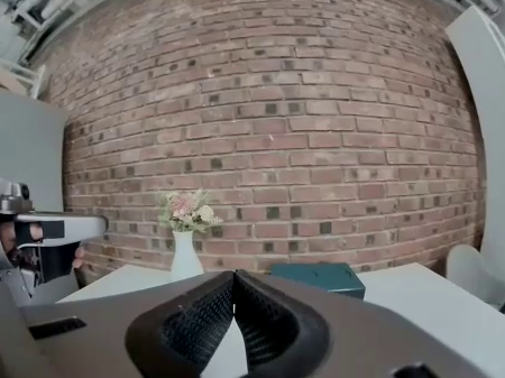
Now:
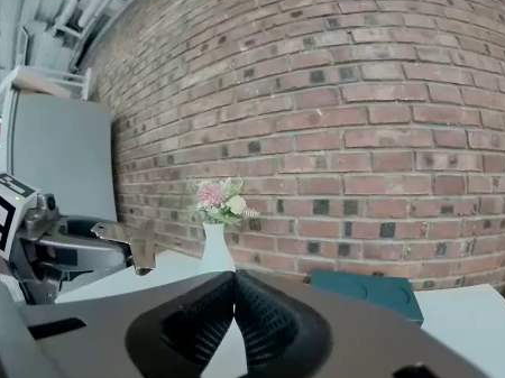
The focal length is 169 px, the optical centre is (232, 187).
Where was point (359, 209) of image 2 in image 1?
[302, 213]
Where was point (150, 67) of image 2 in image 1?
[114, 76]
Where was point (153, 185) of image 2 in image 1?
[109, 197]
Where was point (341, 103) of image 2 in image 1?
[288, 131]
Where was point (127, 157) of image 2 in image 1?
[79, 167]
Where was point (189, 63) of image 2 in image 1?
[156, 79]
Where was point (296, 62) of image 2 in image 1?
[255, 94]
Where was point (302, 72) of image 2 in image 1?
[259, 103]
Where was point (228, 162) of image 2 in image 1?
[191, 175]
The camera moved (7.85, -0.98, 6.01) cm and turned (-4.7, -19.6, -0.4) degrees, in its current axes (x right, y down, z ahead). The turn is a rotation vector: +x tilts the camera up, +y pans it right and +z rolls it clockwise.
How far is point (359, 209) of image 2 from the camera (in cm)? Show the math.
In image 1: (302, 213)
Lens distortion: too large to triangulate
Estimated depth ≈ 38.8 cm
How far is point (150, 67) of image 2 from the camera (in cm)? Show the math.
In image 1: (114, 76)
Lens distortion: too large to triangulate
Estimated depth ≈ 72.9 cm
